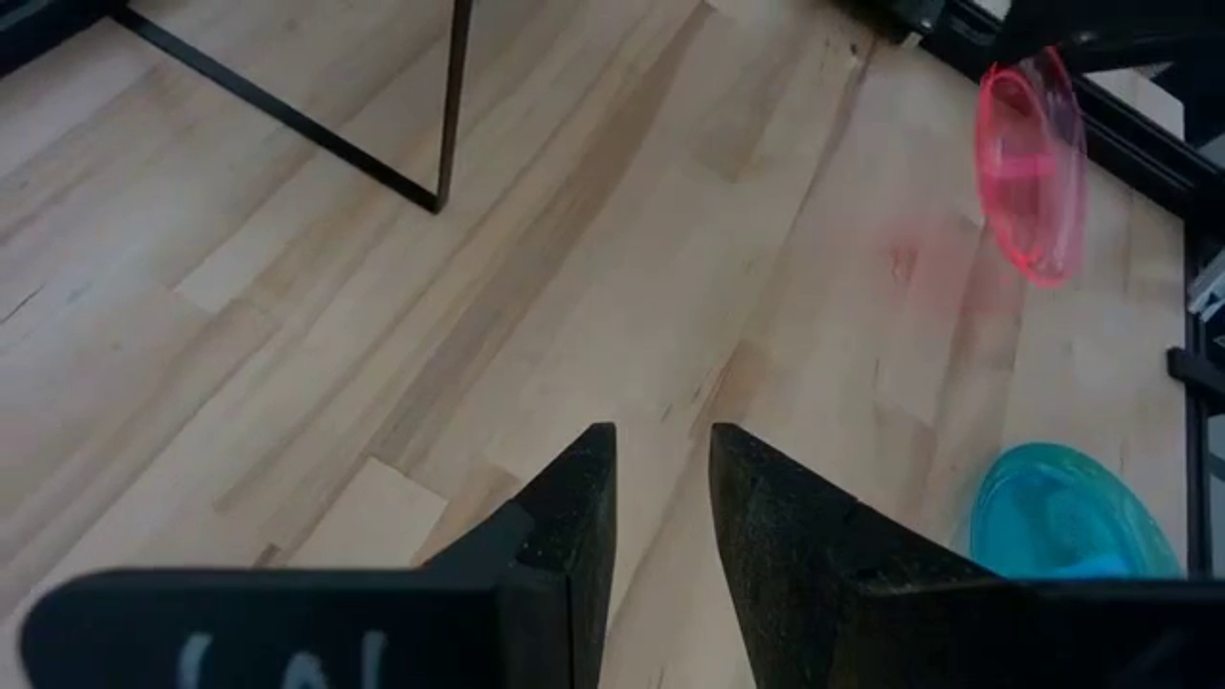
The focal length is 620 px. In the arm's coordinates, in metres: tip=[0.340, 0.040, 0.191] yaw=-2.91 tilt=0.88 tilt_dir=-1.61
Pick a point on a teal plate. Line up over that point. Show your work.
Teal plate: pixel (1061, 523)
Spot straight below the gripper: (508, 595)
Offset right in the picture ≈ 0.342 m
Offset up in the picture ≈ 0.051 m
Picture right, in the arm's axes = (cos(yaw), sin(yaw)) = (cos(-2.91), sin(-2.91)) = (-0.973, -0.230)
Picture up, in the arm's axes = (-sin(yaw), cos(yaw)) = (0.230, -0.973)
Move = offset right × picture right + offset up × picture up = 0.342 × (-0.973, -0.230) + 0.051 × (0.230, -0.973) = (-0.321, -0.128) m
Goal = tip + move = (0.340, 0.040) + (-0.321, -0.128) = (0.019, -0.088) m
Distance to move = √((-0.321)² + (-0.128)²) = 0.346 m
Lined up to begin with (within 0.02 m)? 0.346 ≥ 0.02, so no
